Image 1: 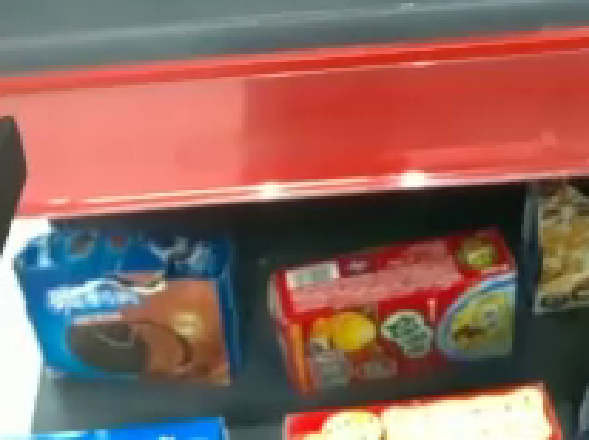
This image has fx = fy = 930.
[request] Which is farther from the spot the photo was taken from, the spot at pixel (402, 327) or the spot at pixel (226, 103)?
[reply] The spot at pixel (402, 327)
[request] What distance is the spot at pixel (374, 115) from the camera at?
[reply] 23.3 centimeters
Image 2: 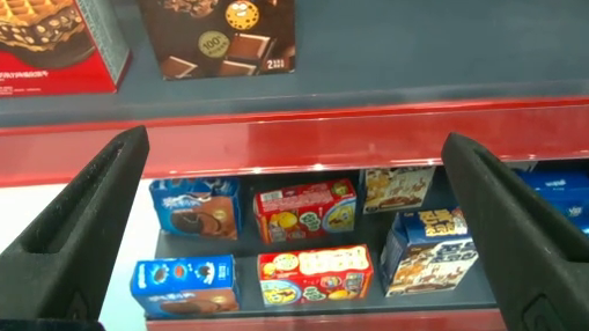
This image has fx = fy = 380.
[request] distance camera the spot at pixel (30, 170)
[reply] 22.0 centimeters
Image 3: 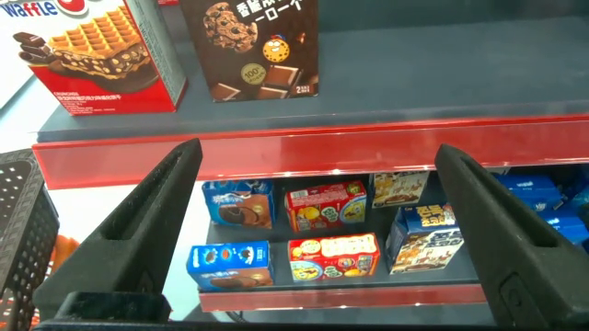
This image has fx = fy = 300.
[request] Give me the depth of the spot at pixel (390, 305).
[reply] 50.8 centimeters
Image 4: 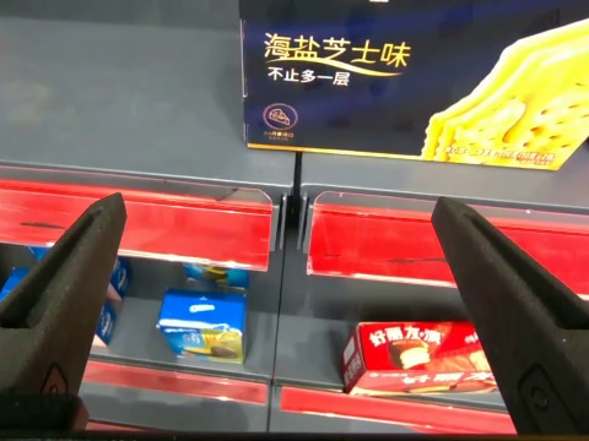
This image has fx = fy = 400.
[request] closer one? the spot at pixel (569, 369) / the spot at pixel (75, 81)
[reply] The spot at pixel (569, 369)
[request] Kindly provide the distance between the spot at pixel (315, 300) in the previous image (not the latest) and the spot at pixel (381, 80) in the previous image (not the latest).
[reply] 39.5 centimeters
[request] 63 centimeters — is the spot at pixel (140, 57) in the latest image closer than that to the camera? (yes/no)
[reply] Yes
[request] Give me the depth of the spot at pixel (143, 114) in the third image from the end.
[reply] 21.7 centimeters
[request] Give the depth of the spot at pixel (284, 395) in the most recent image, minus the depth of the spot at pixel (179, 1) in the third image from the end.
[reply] 33.0 centimeters
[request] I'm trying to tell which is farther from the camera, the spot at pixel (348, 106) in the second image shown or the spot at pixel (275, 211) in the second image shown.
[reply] The spot at pixel (275, 211) in the second image shown
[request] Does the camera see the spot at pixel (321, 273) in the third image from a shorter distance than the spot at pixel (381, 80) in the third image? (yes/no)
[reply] No
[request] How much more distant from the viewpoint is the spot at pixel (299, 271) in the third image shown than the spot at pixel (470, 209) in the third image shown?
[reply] 37.9 centimeters
